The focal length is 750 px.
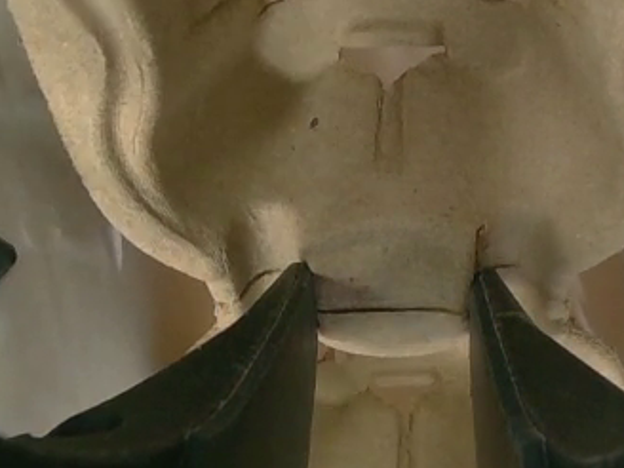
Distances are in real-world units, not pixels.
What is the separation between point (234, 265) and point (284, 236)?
0.010 meters

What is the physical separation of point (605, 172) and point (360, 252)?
4.7 centimetres

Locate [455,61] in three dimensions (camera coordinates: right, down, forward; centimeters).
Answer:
(2.9, -3.5, 14.6)

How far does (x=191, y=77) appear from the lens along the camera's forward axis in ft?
0.445

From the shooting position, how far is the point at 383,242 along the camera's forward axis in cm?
13.9

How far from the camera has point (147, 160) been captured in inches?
5.01

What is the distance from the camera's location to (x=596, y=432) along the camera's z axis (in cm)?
6.7

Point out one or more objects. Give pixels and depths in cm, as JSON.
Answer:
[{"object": "pulp cup carrier", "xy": [370, 46], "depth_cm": 14.9}]

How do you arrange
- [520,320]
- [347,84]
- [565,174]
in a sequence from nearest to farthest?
[520,320] < [565,174] < [347,84]

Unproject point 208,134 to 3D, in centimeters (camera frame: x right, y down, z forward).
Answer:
(-1.9, -1.9, 14.3)

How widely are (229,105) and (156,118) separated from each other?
0.024m

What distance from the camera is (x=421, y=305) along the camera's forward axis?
0.143 m

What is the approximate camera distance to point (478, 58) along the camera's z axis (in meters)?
0.144

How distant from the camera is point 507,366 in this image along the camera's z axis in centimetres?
9.2

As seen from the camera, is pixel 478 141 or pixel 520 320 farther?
pixel 478 141

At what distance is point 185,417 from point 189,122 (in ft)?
0.231

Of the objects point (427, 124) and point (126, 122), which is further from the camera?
point (427, 124)

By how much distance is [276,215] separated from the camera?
144 millimetres
